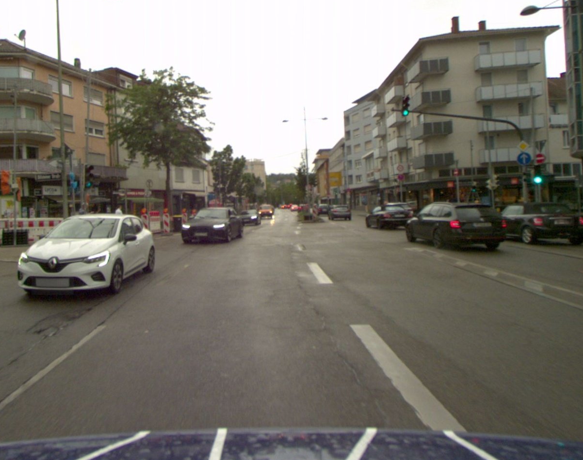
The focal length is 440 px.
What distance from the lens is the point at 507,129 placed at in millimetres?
42536

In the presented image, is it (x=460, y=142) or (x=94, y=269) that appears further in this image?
(x=460, y=142)

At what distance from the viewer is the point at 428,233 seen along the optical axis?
15.5m

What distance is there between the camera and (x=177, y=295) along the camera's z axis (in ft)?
26.6

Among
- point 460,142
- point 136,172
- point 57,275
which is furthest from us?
point 460,142

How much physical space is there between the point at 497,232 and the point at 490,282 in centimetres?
433

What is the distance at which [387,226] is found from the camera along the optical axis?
2459 centimetres

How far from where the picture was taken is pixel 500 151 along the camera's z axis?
41619mm

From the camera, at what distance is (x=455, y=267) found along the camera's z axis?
11215 mm

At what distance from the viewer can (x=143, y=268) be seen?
9336 mm

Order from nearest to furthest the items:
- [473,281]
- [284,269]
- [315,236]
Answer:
[473,281] → [284,269] → [315,236]

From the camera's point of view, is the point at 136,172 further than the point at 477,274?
Yes

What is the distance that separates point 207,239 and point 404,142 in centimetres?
3695

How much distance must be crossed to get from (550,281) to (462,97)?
36.7 m

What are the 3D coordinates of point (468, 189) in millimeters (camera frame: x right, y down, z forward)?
(15590, -3837, 43532)

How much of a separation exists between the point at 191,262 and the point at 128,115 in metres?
25.6

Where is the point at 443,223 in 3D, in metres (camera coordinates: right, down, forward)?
(4.41, -0.22, 14.37)

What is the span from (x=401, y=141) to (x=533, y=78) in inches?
494

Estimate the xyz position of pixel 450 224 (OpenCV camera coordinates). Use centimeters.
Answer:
(445, -21, 1384)

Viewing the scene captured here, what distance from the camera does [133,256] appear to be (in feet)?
28.4

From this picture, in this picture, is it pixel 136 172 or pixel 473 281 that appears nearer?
pixel 473 281

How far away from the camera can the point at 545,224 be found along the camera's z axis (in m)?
15.4

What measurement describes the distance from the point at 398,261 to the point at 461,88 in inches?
1384
